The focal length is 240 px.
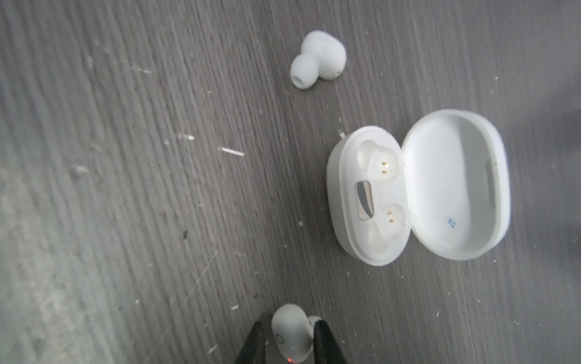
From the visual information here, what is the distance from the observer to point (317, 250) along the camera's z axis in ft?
0.372

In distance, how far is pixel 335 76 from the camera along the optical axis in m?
0.114

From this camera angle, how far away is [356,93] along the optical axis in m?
0.130

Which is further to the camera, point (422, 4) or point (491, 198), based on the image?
point (422, 4)

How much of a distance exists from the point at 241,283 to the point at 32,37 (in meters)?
0.104

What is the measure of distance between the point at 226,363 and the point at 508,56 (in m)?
0.283

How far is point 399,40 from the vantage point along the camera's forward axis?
0.480 ft

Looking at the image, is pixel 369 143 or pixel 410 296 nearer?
pixel 369 143

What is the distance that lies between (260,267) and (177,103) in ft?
0.229

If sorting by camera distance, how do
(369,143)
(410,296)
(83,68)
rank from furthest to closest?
(410,296), (369,143), (83,68)

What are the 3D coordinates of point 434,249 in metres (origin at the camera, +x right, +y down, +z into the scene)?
(0.068, 0.030, 0.110)

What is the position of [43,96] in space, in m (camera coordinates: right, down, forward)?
(-0.078, -0.025, 0.077)

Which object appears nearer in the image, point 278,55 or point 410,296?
point 278,55

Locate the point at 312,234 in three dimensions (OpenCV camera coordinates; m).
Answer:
(0.010, 0.024, 0.113)

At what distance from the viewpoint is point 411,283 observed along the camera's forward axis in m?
0.139

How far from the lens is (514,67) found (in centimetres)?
20.3

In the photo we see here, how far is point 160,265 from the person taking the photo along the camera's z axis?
0.086 metres

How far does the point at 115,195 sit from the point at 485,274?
233 mm

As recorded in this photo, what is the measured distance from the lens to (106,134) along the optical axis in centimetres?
8.3

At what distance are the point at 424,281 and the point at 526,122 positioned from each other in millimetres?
173

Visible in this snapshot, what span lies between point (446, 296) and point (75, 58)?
0.714ft

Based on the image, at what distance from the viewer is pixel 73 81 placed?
0.264 feet

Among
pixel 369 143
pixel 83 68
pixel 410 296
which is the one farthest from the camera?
pixel 410 296
